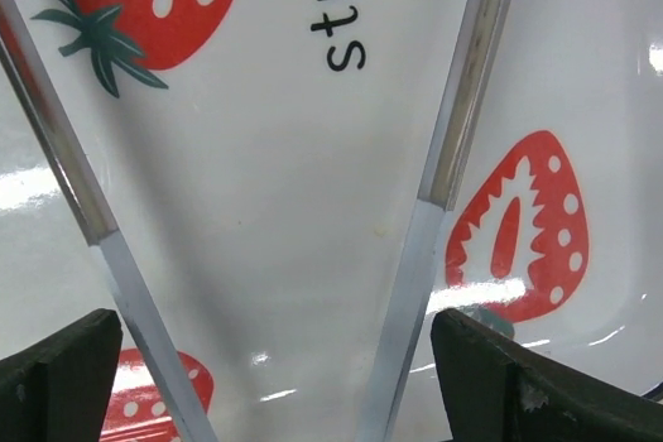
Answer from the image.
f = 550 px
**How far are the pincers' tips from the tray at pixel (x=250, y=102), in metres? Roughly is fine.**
0.06 m.

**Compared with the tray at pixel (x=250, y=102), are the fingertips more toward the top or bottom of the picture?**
Bottom.

